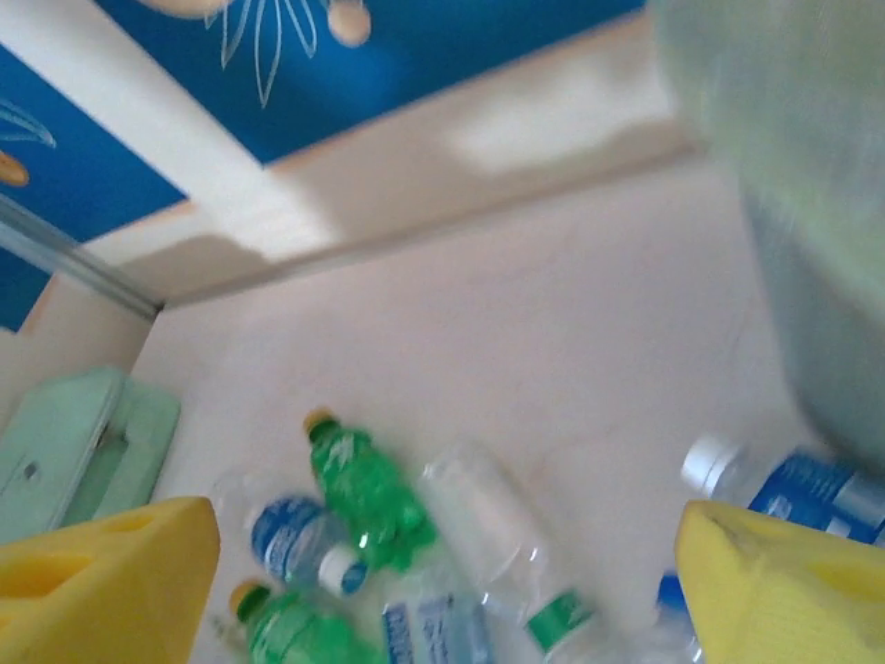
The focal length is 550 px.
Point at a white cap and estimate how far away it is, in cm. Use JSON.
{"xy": [711, 455], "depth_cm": 29.8}
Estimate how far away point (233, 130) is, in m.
0.55
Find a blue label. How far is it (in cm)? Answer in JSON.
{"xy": [284, 519], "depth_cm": 41.0}
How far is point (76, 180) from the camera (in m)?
0.65
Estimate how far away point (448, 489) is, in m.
0.35
